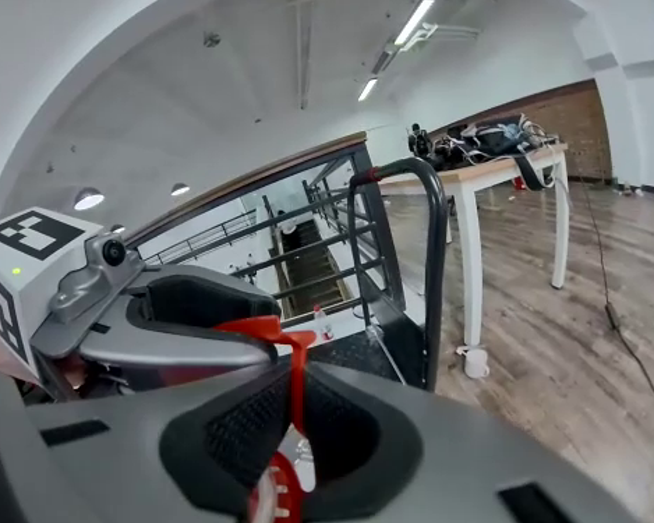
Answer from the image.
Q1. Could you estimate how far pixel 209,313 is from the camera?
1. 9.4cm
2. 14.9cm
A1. 2. 14.9cm

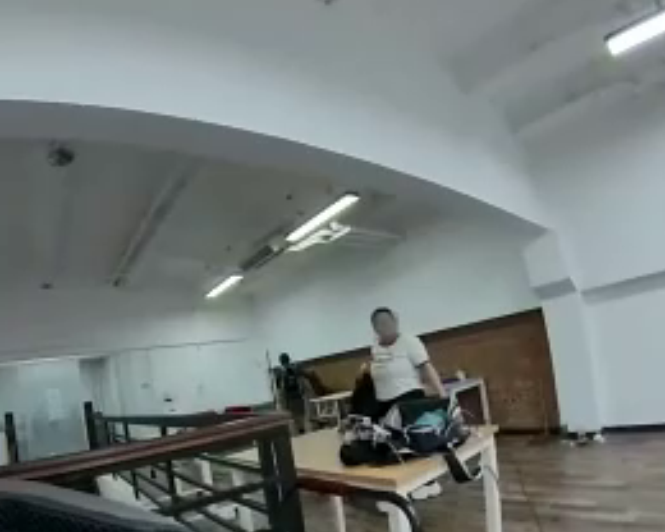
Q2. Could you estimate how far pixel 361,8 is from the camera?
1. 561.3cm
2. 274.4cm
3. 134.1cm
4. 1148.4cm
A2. 2. 274.4cm

